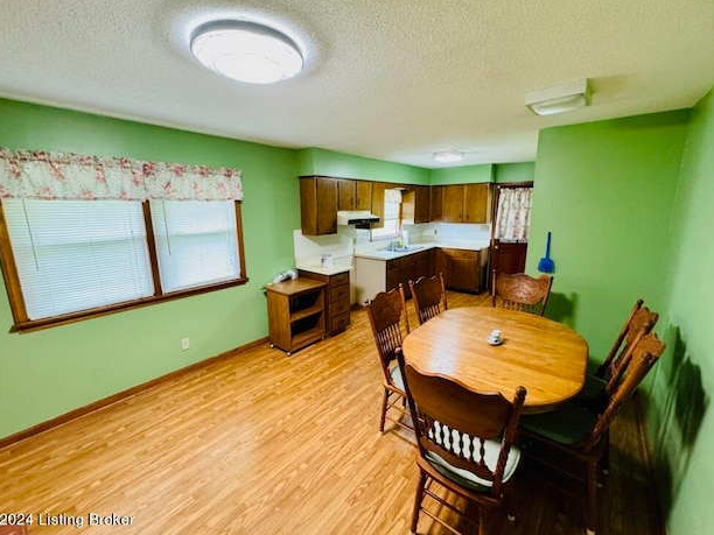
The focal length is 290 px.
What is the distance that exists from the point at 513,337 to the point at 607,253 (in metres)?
1.41

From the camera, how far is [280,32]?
1.15 m

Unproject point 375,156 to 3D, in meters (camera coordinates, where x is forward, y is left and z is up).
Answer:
(4.34, -0.27, 1.65)

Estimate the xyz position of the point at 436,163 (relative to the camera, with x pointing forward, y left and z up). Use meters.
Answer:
(5.10, -1.40, 1.82)

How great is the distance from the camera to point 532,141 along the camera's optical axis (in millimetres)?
3292

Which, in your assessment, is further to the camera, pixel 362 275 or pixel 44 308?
pixel 362 275

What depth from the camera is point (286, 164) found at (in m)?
3.56

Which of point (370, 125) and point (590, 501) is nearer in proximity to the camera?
point (590, 501)

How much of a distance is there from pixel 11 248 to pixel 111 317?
2.53ft

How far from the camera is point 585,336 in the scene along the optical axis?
275 cm

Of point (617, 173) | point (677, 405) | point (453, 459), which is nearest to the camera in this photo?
point (453, 459)

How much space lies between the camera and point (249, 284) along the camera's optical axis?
11.1 feet

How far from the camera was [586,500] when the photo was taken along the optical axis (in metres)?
1.50

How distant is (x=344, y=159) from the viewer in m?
3.97

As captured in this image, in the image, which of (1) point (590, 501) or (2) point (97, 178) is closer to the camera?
(1) point (590, 501)

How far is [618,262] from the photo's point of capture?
2.51m

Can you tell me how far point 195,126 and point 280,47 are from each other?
1843 mm

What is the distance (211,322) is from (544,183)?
11.8ft

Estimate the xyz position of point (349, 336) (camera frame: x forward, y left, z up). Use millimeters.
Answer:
(3758, 94, -879)

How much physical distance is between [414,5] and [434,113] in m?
1.31

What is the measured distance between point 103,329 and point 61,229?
32.8 inches

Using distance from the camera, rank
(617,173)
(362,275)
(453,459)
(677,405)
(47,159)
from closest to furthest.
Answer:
1. (453,459)
2. (677,405)
3. (47,159)
4. (617,173)
5. (362,275)

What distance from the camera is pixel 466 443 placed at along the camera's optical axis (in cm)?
142
